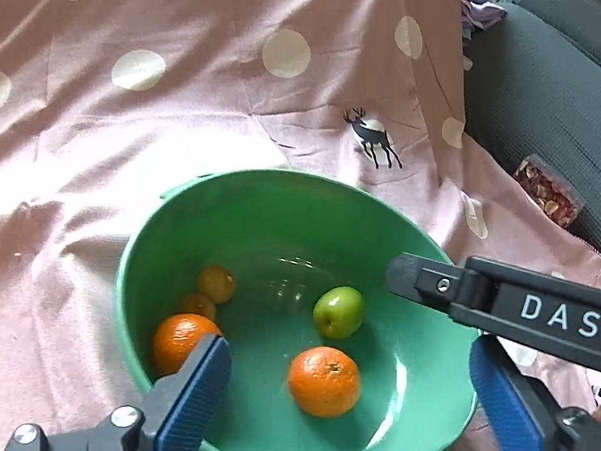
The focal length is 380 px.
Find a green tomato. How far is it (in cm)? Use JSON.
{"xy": [338, 315], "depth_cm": 25.2}
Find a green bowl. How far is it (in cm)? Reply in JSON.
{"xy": [292, 236], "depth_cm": 28.0}
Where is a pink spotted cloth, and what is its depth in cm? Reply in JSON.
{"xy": [261, 31], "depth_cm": 45.2}
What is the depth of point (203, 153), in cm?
35.5
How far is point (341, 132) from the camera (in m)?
0.486
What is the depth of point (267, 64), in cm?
45.8
